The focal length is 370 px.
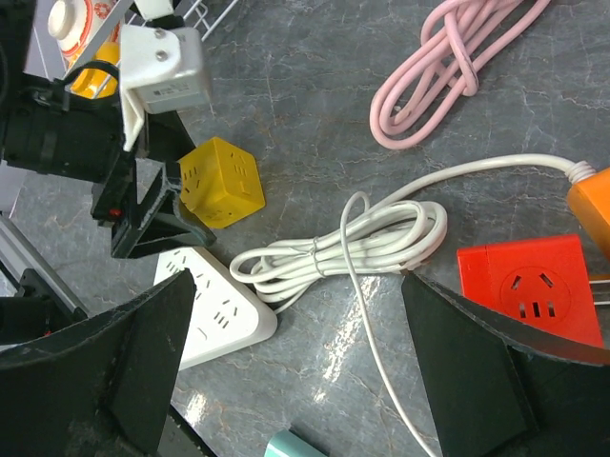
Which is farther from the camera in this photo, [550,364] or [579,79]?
[579,79]

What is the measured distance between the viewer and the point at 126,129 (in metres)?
0.226

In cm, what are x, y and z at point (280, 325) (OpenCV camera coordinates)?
(-2.0, 8.5, 33.1)

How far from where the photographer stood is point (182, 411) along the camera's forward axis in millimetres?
375

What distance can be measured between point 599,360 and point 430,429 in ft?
0.744

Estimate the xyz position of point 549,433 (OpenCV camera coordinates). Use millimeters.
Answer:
(43, 36, 64)

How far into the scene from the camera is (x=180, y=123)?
1.052ft

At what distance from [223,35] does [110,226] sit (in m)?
0.272

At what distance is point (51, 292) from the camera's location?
0.526 meters

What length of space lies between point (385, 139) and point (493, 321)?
0.675 ft

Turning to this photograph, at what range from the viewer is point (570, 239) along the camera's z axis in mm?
184

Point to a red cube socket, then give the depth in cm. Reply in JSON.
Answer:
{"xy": [529, 286], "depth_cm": 18.9}

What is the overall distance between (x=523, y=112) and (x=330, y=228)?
166 mm

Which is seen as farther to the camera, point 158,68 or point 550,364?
point 158,68

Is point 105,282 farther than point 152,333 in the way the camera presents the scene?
Yes

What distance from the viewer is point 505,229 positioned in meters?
0.252

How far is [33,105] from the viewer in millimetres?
227

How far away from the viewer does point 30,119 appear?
226mm
